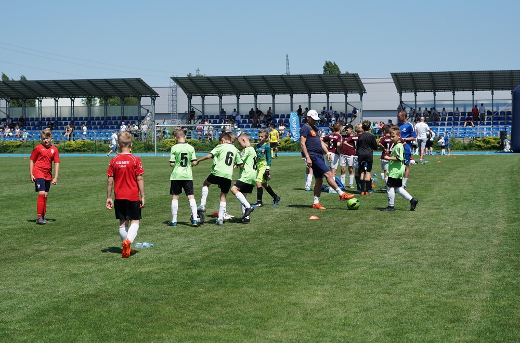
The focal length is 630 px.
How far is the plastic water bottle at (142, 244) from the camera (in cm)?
955.5
